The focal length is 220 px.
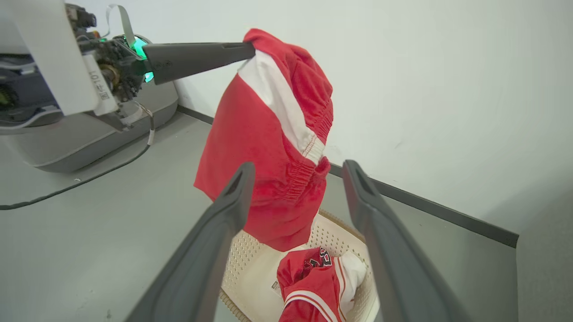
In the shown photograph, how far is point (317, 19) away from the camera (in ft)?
1.640

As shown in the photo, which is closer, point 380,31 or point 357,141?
point 380,31

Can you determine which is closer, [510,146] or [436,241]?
[510,146]

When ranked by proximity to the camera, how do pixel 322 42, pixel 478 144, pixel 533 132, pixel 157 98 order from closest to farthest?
pixel 533 132
pixel 478 144
pixel 322 42
pixel 157 98

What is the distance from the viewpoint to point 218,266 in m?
0.069

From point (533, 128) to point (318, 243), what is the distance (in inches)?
17.10

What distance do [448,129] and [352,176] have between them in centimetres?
46.8

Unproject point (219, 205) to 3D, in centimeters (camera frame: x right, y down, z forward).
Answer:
(-2.5, 1.7, 8.4)

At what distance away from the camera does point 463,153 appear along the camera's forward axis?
17.87 inches

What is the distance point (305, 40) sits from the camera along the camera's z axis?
0.545 m

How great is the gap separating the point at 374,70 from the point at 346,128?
165 mm

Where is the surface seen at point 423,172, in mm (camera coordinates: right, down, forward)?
(328, 28, 532)

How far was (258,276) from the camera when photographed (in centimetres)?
48.3

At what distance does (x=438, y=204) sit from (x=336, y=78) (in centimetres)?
40.2

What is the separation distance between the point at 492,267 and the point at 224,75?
985mm

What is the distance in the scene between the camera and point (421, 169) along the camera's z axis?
20.86 inches

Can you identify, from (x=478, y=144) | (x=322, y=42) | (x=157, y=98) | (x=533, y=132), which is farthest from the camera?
(x=157, y=98)

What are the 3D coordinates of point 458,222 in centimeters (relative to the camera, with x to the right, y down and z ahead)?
(42.5, 15.5, 54.3)

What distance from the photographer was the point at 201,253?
2.55 inches

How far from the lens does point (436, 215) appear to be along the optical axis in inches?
22.52

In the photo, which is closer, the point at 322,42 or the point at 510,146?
the point at 510,146

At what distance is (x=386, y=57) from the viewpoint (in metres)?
0.454

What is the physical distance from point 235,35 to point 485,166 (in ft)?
2.383
